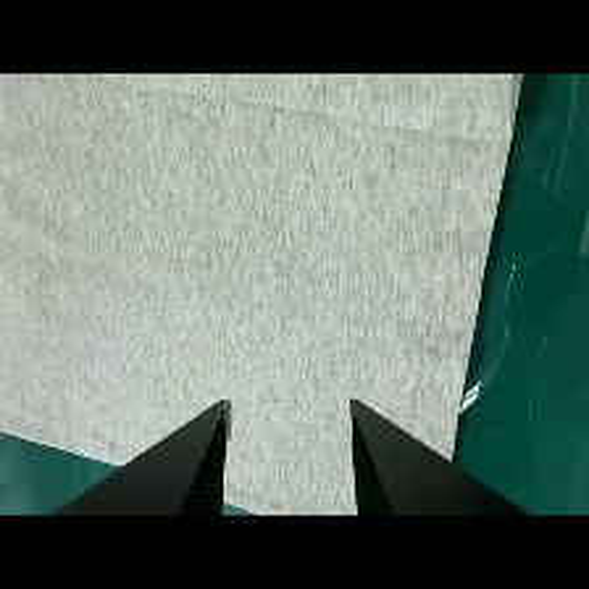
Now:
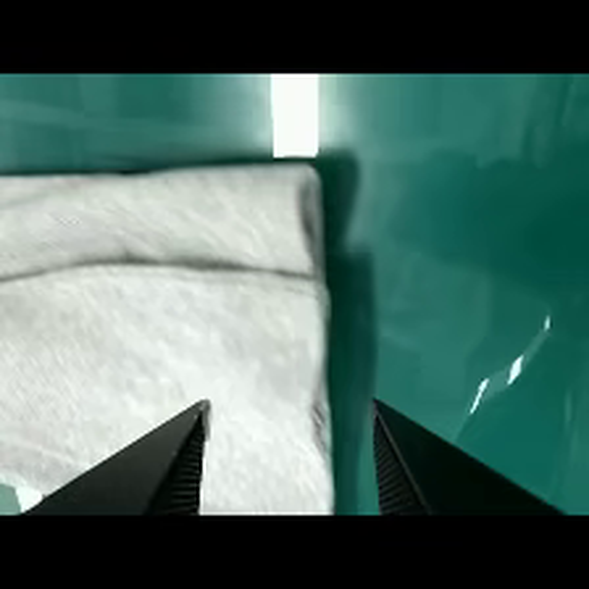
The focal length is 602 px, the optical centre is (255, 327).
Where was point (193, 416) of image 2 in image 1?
on the gripper
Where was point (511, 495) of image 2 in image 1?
on the gripper
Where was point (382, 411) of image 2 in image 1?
on the gripper
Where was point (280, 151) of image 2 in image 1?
out of view
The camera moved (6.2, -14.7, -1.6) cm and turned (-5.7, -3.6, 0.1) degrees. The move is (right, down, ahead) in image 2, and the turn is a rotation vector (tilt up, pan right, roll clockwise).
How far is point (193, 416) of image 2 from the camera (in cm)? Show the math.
Match in image 1: it moves with the camera, so can't triangulate
Depth ~ 15.4 cm
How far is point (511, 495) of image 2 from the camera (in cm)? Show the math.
Match in image 1: it moves with the camera, so can't triangulate
Depth ~ 10.8 cm
